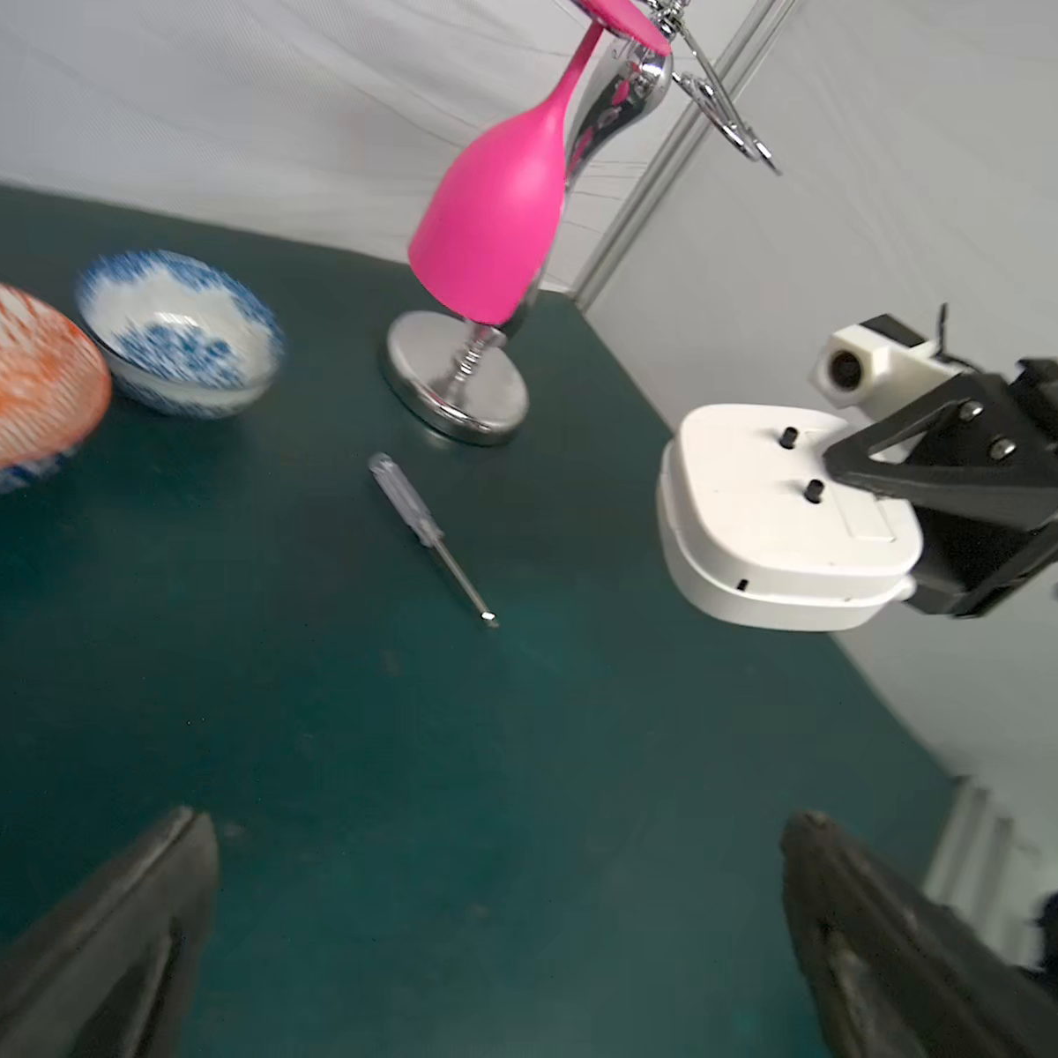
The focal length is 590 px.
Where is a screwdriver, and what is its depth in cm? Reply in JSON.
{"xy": [385, 468], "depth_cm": 43.2}
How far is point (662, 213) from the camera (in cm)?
79.1
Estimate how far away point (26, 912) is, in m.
0.212
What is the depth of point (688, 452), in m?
0.244
